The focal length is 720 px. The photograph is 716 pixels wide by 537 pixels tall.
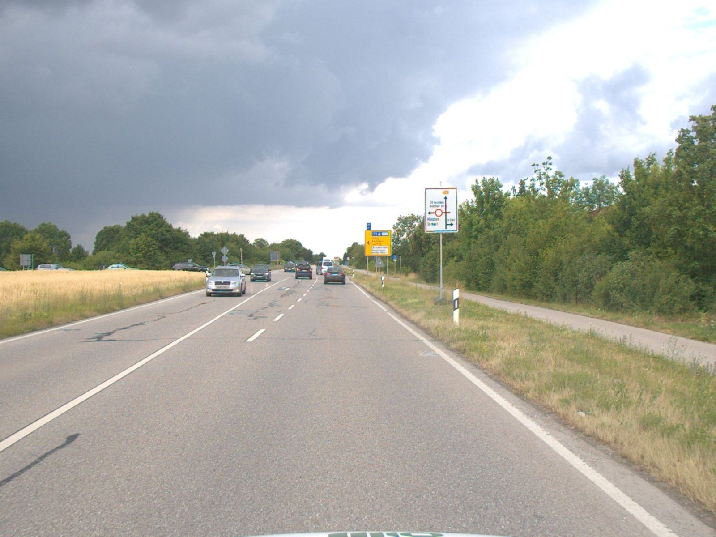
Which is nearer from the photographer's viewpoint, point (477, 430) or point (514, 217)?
point (477, 430)

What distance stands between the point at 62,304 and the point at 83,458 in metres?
18.5

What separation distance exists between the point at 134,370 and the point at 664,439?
733cm

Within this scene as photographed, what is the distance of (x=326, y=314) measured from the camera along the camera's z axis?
77.6 feet

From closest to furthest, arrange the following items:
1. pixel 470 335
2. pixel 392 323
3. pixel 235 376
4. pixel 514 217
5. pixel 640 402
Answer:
pixel 640 402 < pixel 235 376 < pixel 470 335 < pixel 392 323 < pixel 514 217

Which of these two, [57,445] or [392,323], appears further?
[392,323]

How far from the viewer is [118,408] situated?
7829mm

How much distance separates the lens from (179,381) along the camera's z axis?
9534mm

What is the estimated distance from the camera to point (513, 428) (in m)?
6.97

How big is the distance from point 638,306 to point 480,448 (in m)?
19.6

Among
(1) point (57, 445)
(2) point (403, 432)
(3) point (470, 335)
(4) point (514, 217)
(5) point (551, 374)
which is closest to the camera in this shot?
(1) point (57, 445)

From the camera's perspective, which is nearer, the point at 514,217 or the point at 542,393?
the point at 542,393

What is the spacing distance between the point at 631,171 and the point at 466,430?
24999 millimetres

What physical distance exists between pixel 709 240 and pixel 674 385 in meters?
18.0

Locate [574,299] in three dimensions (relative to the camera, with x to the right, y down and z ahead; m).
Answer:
(9.28, 1.26, 31.14)

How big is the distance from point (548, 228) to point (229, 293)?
53.8ft

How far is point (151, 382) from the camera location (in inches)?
370

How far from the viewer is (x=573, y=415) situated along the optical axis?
732 centimetres

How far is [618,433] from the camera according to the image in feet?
21.0

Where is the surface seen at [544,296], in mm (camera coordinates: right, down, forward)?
(8699, 1256, 33895)

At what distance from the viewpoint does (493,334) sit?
1461cm

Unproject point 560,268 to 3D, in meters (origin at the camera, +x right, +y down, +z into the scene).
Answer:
(9.29, 0.01, 33.21)

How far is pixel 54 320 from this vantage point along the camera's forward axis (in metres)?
19.5
